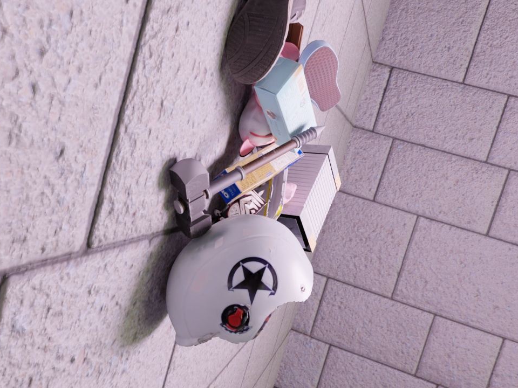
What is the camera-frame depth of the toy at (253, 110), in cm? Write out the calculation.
Edges: (285, 42), (255, 148)
Real span parallel to the image plane ≈ 21.3 cm
Apparent span = √((285 − 255)² + (148 − 42)²) = 110 px
Focal length ≈ 500 px
Distance from the camera = focal length × real span ÷ apparent span = 500 × 21.3 ÷ 110 = 96.8 cm
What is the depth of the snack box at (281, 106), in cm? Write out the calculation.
Edges: (279, 58), (308, 129)
Real span parallel to the image plane ≈ 13.5 cm
Apparent span = √((308 − 279)² + (129 − 58)²) = 77 px
Distance from the camera = focal length × real span ÷ apparent span = 500 × 13.5 ÷ 77 = 87.7 cm
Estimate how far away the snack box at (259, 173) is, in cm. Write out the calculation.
Edges: (219, 194), (298, 148)
Real span parallel to the image plane ≈ 17.7 cm
Apparent span = √((298 − 219)² + (194 − 148)²) = 91 px
Distance from the camera = focal length × real span ÷ apparent span = 500 × 17.7 ÷ 91 = 97.3 cm
